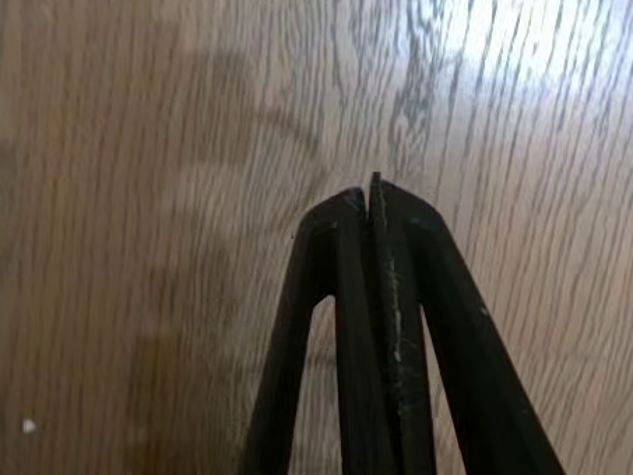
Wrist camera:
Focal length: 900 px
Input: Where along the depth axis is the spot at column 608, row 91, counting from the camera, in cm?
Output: 51.4 cm
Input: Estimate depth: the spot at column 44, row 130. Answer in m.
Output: 0.518 m
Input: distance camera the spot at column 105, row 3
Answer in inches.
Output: 19.7 in
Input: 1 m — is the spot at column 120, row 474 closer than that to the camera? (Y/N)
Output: Y
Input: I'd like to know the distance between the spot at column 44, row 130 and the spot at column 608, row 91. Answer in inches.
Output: 12.8 in
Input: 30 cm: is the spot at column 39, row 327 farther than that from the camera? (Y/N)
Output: Y
